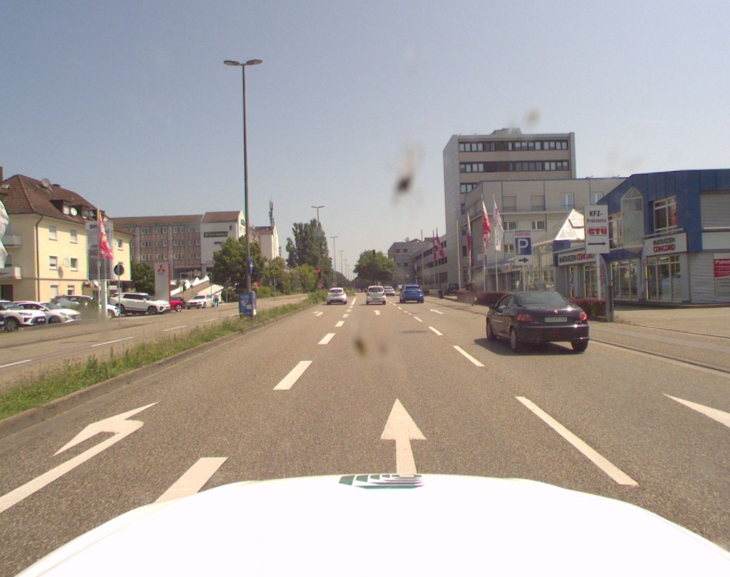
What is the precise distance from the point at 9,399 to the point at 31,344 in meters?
14.8

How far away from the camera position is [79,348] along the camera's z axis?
54.3 feet

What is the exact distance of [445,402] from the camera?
260 inches

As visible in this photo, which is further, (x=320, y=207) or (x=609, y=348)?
(x=320, y=207)

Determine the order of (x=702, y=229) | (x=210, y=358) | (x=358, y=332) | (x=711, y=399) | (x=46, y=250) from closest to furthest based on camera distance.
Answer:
(x=711, y=399)
(x=210, y=358)
(x=358, y=332)
(x=702, y=229)
(x=46, y=250)

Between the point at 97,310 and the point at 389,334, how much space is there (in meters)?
22.2

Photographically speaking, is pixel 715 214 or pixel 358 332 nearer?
pixel 358 332

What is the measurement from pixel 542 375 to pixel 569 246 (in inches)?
1320

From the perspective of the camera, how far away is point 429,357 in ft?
35.5

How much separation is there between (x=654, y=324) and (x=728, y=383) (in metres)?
9.17

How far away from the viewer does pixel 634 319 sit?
17229 millimetres

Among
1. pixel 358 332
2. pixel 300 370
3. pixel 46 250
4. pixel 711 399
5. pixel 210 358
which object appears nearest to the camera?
pixel 711 399

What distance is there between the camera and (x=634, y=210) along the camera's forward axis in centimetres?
2936

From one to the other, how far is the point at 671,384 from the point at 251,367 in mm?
7202

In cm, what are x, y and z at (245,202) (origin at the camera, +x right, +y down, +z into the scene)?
(-456, -327, 1951)

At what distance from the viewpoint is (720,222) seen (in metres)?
24.3

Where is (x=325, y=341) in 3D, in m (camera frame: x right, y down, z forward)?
(-1.09, 1.47, 14.15)

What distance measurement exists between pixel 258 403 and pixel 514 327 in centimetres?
653

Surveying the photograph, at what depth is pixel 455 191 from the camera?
79.3 metres

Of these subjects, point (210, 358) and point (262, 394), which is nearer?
point (262, 394)

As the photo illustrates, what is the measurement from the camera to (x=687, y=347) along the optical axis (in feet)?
35.9

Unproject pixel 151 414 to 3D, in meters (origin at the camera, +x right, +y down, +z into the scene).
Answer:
(-2.60, 1.51, 6.24)

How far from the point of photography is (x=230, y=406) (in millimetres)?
6649
